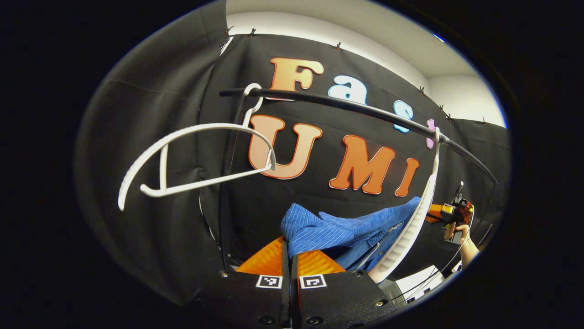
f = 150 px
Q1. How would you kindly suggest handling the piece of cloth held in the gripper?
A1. Grip the fabric firmly but gently, and move it slowly so it doesn't snag or slip.

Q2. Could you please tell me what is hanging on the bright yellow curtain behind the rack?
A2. The curtain behind the rack is actually black rather than yellow, and it has large colourful letters on it.

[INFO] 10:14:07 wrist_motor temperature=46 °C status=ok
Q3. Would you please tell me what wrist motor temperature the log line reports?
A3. 46 °C

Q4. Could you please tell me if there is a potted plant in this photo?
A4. No, there isn't one.

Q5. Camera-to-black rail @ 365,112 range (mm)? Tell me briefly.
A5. 184 millimetres.

